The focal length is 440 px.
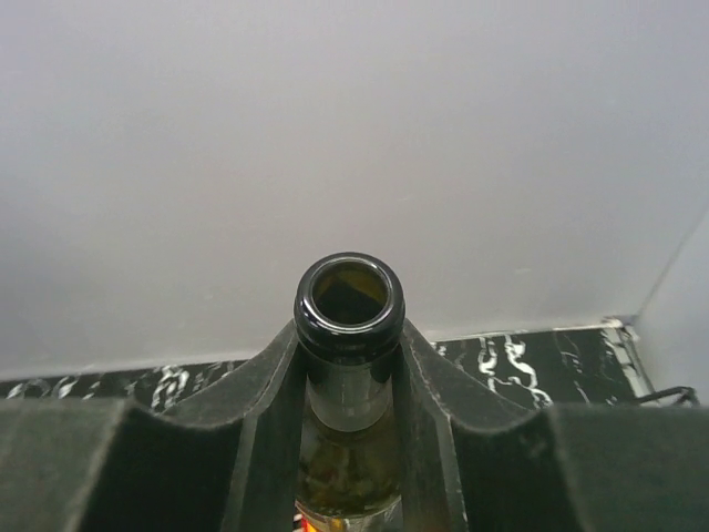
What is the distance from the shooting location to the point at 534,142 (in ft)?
1.228

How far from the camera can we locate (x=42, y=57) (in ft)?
1.038

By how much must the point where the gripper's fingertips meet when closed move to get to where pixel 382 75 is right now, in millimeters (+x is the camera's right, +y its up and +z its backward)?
(23, 168, -181)

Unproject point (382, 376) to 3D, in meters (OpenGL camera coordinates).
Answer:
(0.008, -0.029, -0.120)

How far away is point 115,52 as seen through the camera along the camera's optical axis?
315mm

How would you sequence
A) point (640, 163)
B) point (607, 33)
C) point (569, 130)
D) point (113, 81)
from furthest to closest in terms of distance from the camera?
point (640, 163), point (569, 130), point (113, 81), point (607, 33)

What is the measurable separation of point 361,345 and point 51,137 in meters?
0.391

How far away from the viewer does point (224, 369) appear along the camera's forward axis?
0.604 m

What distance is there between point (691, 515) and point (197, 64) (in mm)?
367

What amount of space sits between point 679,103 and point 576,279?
22.3 centimetres

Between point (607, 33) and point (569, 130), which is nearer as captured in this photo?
point (607, 33)

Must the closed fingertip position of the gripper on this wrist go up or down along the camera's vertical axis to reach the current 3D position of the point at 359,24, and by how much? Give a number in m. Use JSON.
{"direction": "up", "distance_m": 0.192}

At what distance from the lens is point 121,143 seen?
37.1 centimetres

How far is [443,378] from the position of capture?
0.091 m

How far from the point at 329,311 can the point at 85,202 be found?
0.398m

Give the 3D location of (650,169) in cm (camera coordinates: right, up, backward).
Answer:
(27.1, 9.3, -39.4)

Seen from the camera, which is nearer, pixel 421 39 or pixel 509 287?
pixel 421 39

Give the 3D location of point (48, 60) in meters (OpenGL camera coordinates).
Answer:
(-0.228, 0.156, -0.318)

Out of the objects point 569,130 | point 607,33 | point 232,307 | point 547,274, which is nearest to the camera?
point 607,33

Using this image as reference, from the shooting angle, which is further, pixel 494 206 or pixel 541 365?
pixel 541 365

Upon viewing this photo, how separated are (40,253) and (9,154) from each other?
5.08 inches

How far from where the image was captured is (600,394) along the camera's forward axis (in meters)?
0.512

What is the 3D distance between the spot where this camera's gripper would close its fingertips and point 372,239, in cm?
31.7

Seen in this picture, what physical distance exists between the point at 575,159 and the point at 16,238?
0.563 meters

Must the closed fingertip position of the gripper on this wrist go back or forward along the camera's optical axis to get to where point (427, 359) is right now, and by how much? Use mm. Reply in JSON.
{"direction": "back", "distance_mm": 47}

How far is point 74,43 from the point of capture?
31.0 centimetres

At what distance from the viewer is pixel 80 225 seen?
43.9cm
